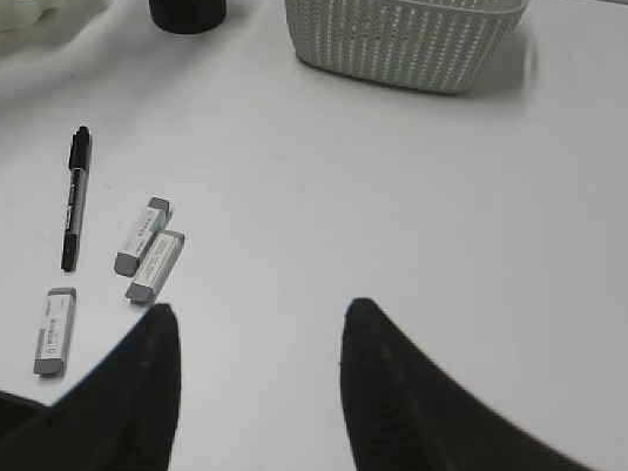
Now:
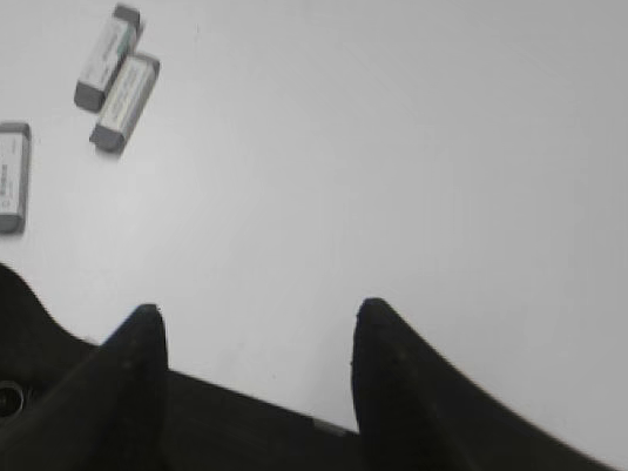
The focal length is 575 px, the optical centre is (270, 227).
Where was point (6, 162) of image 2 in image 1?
[54, 317]
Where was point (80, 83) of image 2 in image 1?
[119, 254]
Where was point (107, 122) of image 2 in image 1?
[140, 281]
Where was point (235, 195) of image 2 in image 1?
[247, 336]
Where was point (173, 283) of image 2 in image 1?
[193, 416]
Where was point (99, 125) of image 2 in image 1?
[133, 283]
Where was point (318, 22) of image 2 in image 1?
[311, 201]
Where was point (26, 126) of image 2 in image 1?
[73, 289]
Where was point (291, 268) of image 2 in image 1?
[300, 398]
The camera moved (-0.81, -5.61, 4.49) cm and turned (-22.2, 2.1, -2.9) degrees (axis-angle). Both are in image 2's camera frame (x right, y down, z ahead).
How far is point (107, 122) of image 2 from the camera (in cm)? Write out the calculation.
In image 1: (140, 281)
Lens distortion: small
With the camera's turn undone = (140, 281) rotated by (22.2, -2.1, 2.9) degrees = (115, 45)
Parallax in y = 45 - 122 = -77 px
Pixels from centre = 45 - 227 = -182 px
Depth = (focal length * move down - pixels from centre * move ahead) / parallax = (575 * (-5.61) - (-182) * 4.49) / (-77) = (-3225.75 - (-817.18)) / (-77) = -2408.57 / (-77) = 31.3 cm
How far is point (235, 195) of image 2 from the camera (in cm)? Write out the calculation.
In image 1: (247, 336)
Lens distortion: small
With the camera's turn undone = (247, 336) rotated by (22.2, -2.1, 2.9) degrees = (226, 109)
Parallax in y = 109 - 195 = -86 px
Pixels from centre = 109 - 227 = -118 px
Depth = (focal length * move down - pixels from centre * move ahead) / parallax = (575 * (-5.61) - (-118) * 4.49) / (-86) = (-3225.75 - (-529.82)) / (-86) = -2695.93 / (-86) = 31.3 cm
